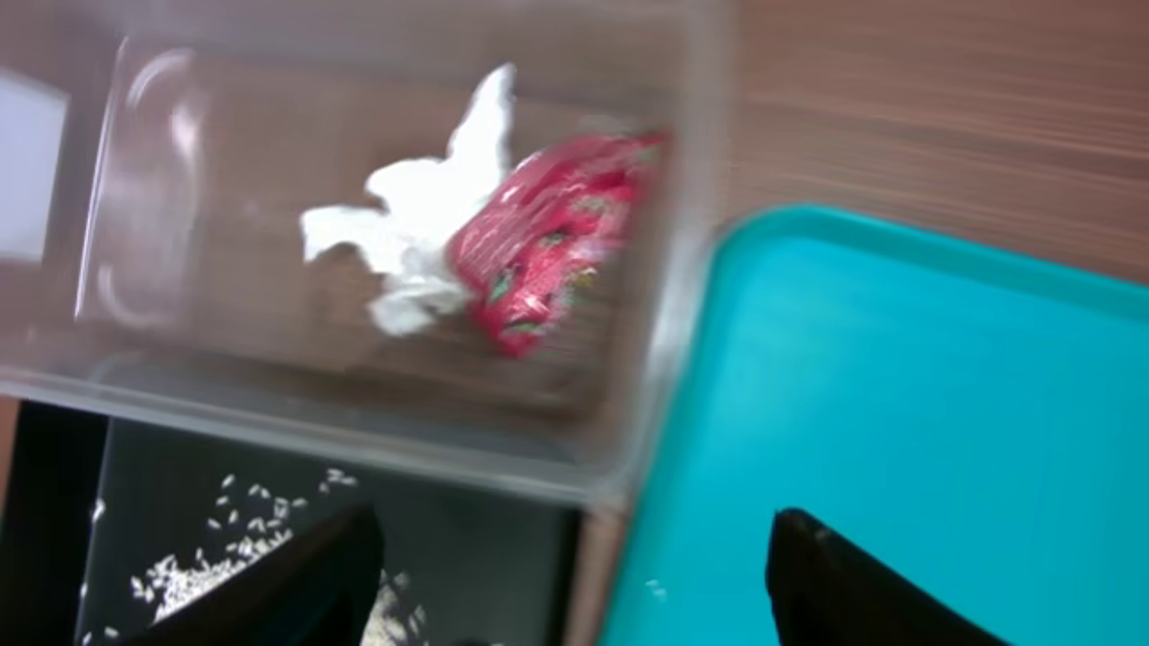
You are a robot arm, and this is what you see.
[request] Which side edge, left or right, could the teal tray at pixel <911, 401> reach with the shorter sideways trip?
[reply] right
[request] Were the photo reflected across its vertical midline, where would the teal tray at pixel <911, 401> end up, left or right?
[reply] left
